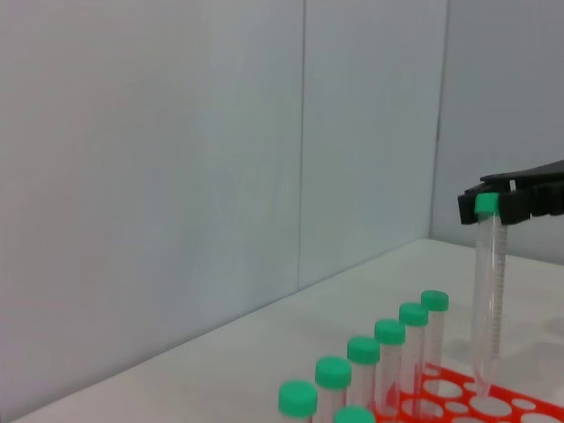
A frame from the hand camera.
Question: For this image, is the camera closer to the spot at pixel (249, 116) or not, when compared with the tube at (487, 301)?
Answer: Nope.

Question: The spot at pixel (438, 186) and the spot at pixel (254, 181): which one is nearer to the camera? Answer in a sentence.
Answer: The spot at pixel (254, 181) is closer to the camera.

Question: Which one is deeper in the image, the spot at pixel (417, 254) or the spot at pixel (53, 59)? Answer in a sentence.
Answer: The spot at pixel (417, 254) is deeper.

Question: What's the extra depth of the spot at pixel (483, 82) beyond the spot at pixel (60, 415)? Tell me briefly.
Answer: 444 mm.

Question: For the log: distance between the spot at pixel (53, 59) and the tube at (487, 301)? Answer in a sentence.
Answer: It comes to 388 mm.

